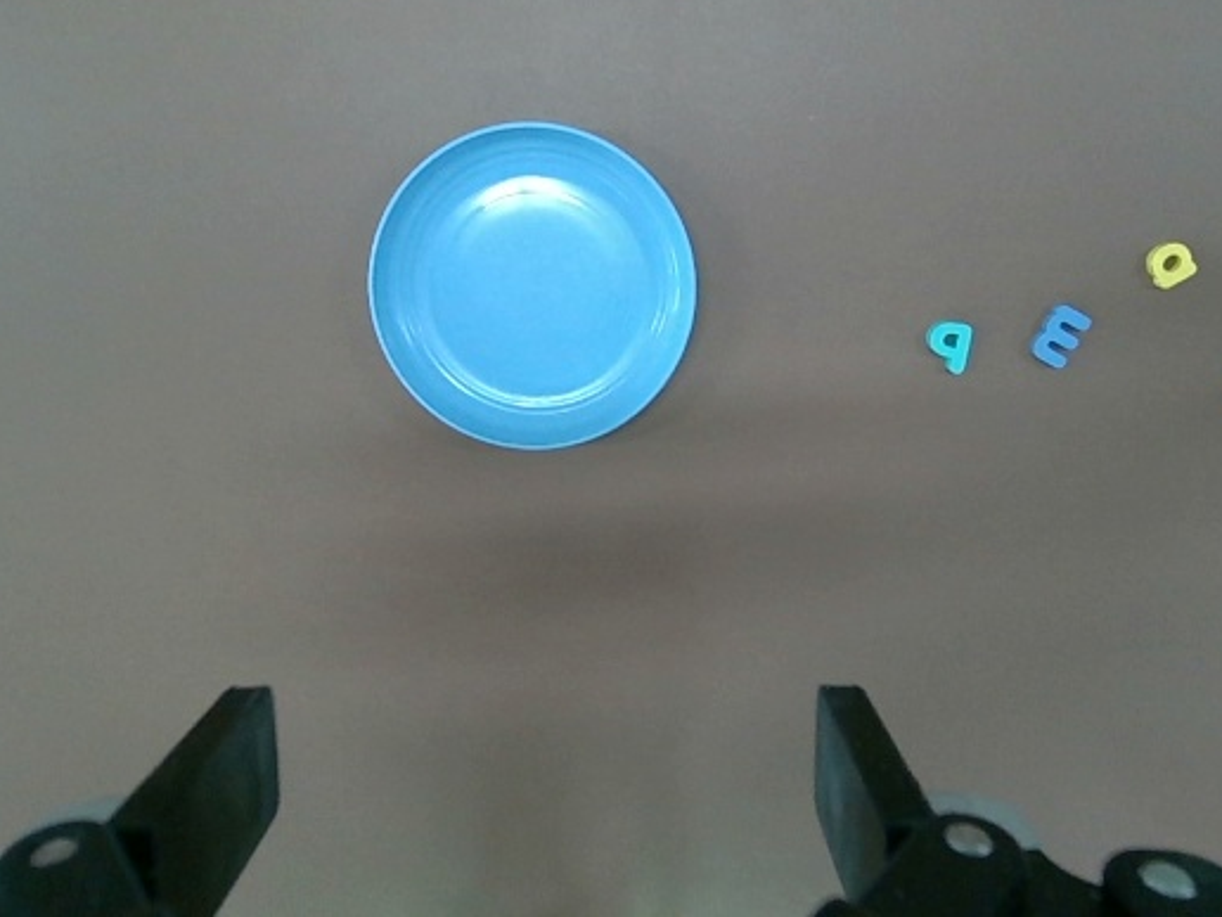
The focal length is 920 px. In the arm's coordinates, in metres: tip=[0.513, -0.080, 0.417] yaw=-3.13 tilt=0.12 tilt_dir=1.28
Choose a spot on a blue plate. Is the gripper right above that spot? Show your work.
Blue plate: at (531, 287)
Spot straight below the gripper: (614, 322)
Offset right in the picture ≈ -0.051 m
Offset up in the picture ≈ 0.023 m
Picture right, in the arm's axes = (cos(yaw), sin(yaw)) = (cos(-3.13), sin(-3.13)) = (-1.000, -0.012)
Picture up, in the arm's axes = (-sin(yaw), cos(yaw)) = (0.012, -1.000)
Move = offset right * picture right + offset up * picture up = -0.051 * (-1.000, -0.012) + 0.023 * (0.012, -1.000) = (0.051, -0.022) m
New position = tip + move = (0.513, -0.080) + (0.051, -0.022) = (0.564, -0.102) m
Length of the move = sqrt(0.051^2 + (-0.022)^2) = 0.056 m
Lined up (within 0.02 m)? 0.056 >= 0.02, so no
